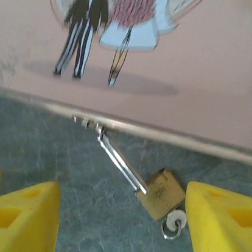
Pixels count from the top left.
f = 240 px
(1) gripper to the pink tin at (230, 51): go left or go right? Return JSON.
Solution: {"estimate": "right"}
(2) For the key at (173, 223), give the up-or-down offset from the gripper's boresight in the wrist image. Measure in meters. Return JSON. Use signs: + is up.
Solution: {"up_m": -0.083}
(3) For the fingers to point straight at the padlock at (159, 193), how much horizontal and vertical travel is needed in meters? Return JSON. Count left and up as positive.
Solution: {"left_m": -0.026, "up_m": -0.060}
